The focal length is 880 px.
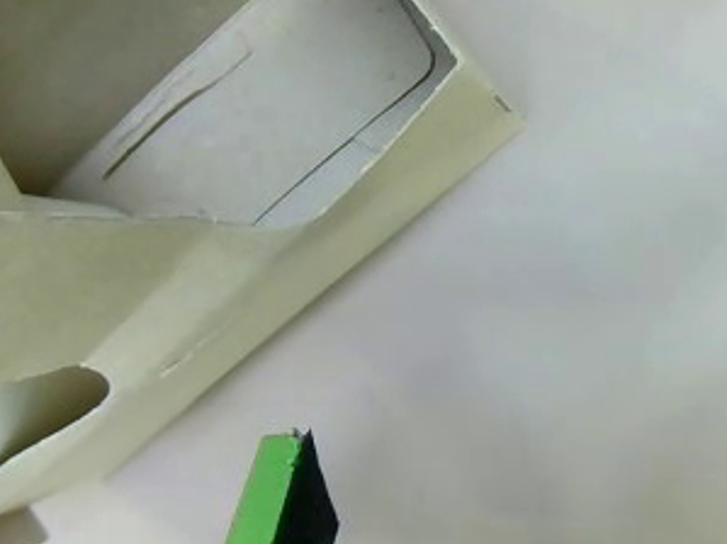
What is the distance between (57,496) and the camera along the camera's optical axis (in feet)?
0.95

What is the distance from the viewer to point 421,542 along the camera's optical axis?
0.814ft

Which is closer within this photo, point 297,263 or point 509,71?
point 297,263

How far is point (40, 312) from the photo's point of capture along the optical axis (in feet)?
0.49

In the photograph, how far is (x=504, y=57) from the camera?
0.787ft

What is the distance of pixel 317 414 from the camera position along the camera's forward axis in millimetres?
258

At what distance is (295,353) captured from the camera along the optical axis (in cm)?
26.0

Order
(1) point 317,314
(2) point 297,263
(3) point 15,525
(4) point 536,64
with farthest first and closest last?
(3) point 15,525, (1) point 317,314, (4) point 536,64, (2) point 297,263

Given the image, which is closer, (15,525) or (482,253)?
(482,253)

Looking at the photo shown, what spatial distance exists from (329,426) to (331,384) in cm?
1.2

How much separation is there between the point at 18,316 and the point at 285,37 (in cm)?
14.3

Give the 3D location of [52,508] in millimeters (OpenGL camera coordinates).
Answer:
(-111, -83, -292)

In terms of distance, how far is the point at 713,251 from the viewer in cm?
22.1

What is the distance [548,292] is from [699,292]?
0.04 metres

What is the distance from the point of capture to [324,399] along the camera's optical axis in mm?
257

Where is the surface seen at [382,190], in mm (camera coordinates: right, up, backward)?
(4, 19, -206)

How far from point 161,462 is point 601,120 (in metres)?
0.17

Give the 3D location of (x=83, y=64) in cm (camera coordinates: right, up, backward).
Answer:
(-7.9, 5.6, -23.4)

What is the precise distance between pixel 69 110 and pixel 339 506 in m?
0.14

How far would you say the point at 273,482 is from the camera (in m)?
0.12

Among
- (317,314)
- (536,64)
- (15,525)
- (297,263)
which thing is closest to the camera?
(297,263)

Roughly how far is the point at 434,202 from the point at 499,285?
0.03 m

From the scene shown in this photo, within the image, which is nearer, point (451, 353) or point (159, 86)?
point (451, 353)
